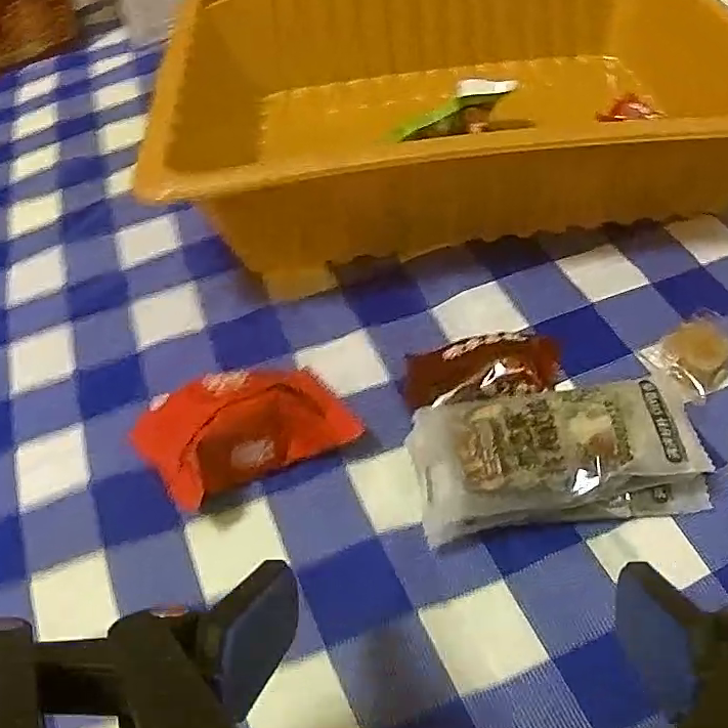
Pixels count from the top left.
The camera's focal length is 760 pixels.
To approach the bright red packet located at (220, 432) from the side facing the dark red packet located at (499, 364), do I come in from the right or left, in the camera view? -> Right
Counting pixel columns from the left edge, does the bright red packet located at (220, 432) come before the middle column? -> Yes
Does the left side of the frame lie nearer to the dark red packet located at (499, 364) than the right side does? -> No
